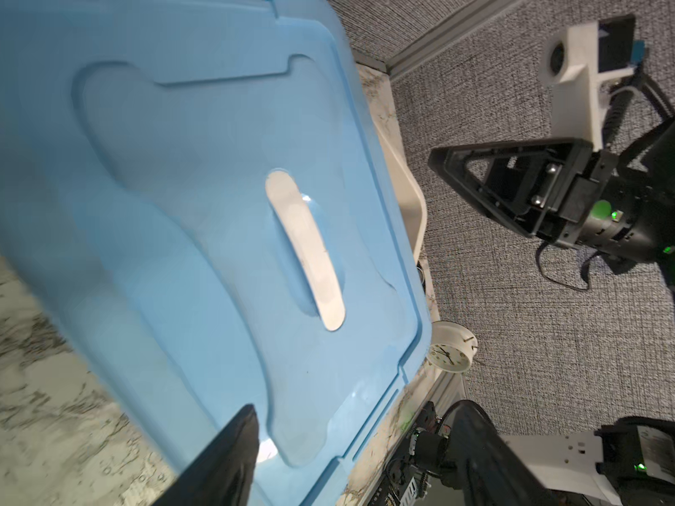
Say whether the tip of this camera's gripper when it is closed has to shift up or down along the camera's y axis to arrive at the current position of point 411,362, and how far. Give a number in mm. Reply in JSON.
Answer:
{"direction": "down", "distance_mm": 53}

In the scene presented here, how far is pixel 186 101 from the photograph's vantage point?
157 mm

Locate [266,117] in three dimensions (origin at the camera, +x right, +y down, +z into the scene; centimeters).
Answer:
(-4.5, -8.3, 19.0)

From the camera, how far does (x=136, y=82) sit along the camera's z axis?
14.1 cm

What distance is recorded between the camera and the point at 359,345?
236 millimetres

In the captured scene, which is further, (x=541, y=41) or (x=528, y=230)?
(x=541, y=41)

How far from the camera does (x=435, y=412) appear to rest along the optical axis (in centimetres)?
65.9

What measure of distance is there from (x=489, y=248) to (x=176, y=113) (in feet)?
2.33

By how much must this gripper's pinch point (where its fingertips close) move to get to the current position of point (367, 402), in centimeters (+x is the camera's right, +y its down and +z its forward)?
(2.2, 6.7, 14.7)

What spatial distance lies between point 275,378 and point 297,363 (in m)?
0.02

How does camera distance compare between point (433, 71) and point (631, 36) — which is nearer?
point (631, 36)

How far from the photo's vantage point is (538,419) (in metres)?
0.70

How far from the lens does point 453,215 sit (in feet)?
2.37

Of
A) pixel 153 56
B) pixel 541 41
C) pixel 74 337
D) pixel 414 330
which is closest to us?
pixel 74 337

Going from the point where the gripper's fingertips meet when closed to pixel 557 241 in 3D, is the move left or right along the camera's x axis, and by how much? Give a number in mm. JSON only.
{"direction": "right", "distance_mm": 154}

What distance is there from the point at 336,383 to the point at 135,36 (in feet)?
0.74

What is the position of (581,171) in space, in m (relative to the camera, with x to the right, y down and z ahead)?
(0.165, -0.051, 0.181)

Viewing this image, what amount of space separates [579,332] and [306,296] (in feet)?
2.33

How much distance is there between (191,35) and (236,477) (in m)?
0.19

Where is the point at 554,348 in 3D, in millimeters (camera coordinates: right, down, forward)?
(524, 214, 643)

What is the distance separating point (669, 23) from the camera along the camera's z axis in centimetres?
43.0

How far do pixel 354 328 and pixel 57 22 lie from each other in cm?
22.2

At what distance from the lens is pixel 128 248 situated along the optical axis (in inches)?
5.23

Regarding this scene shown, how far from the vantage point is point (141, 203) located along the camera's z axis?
138 mm

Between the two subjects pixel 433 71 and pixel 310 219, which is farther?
pixel 433 71

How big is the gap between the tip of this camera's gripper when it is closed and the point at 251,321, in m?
0.10

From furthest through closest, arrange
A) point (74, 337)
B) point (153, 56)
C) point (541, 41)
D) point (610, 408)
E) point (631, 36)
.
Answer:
1. point (610, 408)
2. point (541, 41)
3. point (631, 36)
4. point (153, 56)
5. point (74, 337)
